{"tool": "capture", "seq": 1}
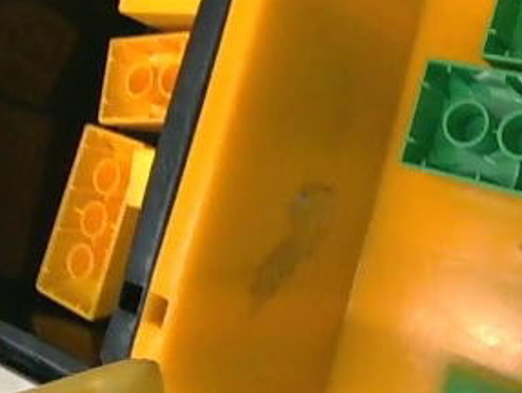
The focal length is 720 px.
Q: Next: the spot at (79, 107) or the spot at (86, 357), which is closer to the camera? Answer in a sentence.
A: Measured from the camera, the closer of the spot at (79, 107) and the spot at (86, 357) is the spot at (86, 357).
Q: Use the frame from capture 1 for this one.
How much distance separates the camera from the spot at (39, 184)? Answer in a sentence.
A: Relative to the camera, the spot at (39, 184) sits at a depth of 27.6 cm.
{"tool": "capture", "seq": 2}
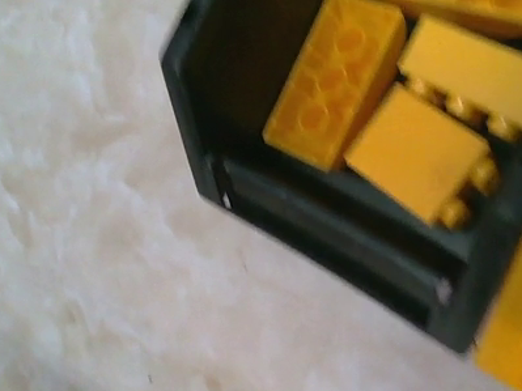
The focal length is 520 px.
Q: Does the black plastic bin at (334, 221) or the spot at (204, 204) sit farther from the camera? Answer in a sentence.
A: In terms of distance to the camera, between the black plastic bin at (334, 221) and the spot at (204, 204) the larger belongs to the spot at (204, 204).
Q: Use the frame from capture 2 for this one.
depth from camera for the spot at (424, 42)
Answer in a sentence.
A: The estimated depth of the spot at (424, 42) from the camera is 17.1 cm.
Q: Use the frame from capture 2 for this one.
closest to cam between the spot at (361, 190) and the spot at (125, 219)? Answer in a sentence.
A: Between the spot at (361, 190) and the spot at (125, 219), the one closer to the camera is the spot at (361, 190).
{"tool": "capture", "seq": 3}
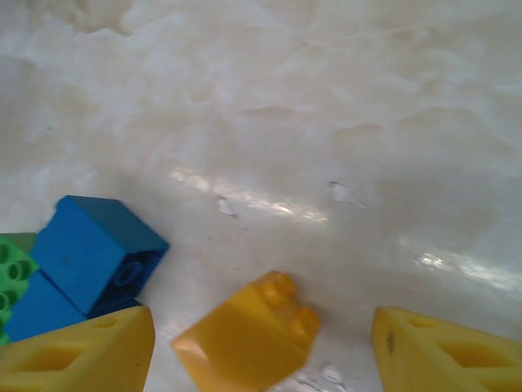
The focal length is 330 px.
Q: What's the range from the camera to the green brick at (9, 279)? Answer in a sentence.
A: The z-distance from the camera to the green brick at (9, 279) is 15.1 cm.
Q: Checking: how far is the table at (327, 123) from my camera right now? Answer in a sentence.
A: The distance between the camera and the table at (327, 123) comes out to 13.7 cm.
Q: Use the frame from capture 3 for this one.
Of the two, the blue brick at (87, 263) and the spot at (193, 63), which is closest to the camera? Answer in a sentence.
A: Weighing the blue brick at (87, 263) against the spot at (193, 63) for camera distance, the nearer is the blue brick at (87, 263).
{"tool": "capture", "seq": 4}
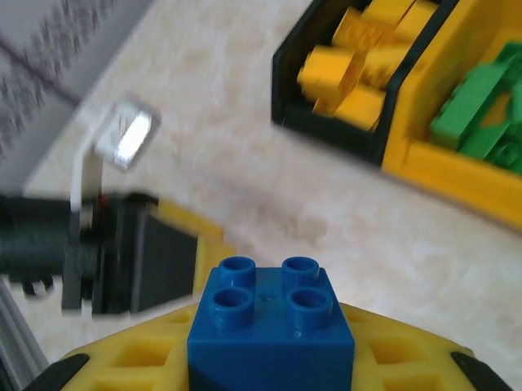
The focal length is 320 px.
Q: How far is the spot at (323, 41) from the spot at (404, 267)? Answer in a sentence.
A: The spot at (323, 41) and the spot at (404, 267) are 21.8 cm apart.
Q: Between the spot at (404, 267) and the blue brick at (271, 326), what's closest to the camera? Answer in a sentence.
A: Of the spot at (404, 267) and the blue brick at (271, 326), the lower depth value goes to the blue brick at (271, 326).
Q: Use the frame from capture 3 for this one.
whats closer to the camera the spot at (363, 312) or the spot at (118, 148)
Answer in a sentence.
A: Of the spot at (363, 312) and the spot at (118, 148), the camera is closer to the spot at (363, 312).
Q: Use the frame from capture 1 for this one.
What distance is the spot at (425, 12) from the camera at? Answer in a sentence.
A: The distance from the camera to the spot at (425, 12) is 22.1 cm.
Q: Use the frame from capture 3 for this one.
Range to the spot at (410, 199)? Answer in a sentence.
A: The spot at (410, 199) lies at roughly 12.6 cm from the camera.
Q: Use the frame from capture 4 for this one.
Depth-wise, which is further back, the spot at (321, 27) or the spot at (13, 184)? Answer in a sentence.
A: Between the spot at (13, 184) and the spot at (321, 27), the one that lies farther from the camera is the spot at (13, 184).
